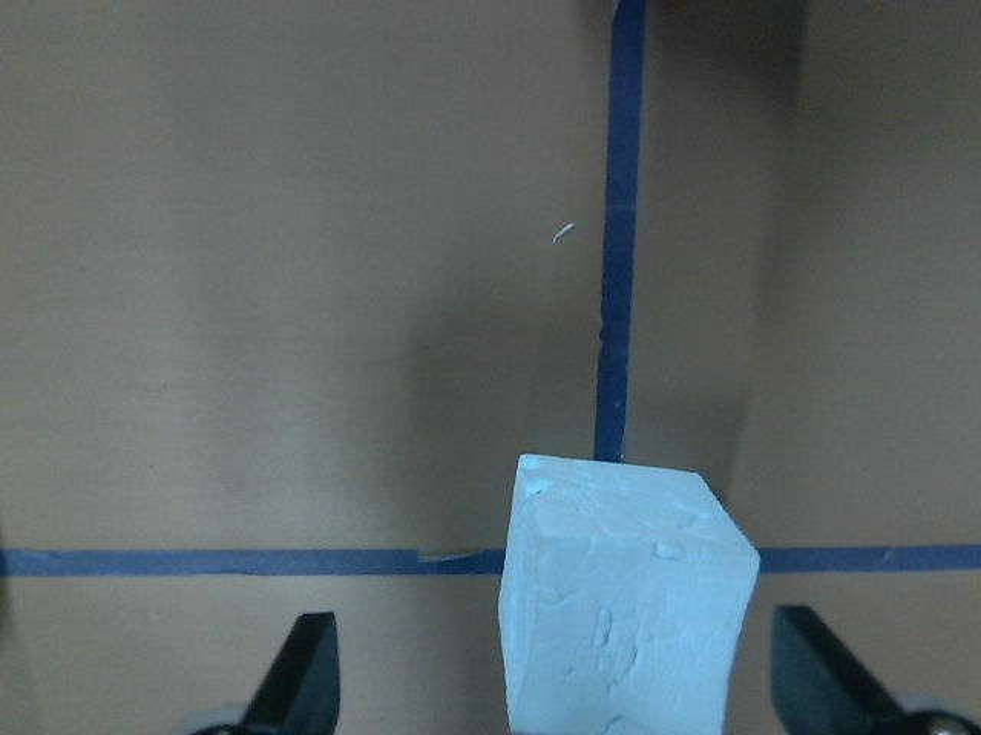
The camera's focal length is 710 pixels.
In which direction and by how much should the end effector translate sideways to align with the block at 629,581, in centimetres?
right 2.1 centimetres
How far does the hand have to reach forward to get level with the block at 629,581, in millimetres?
~17 millimetres
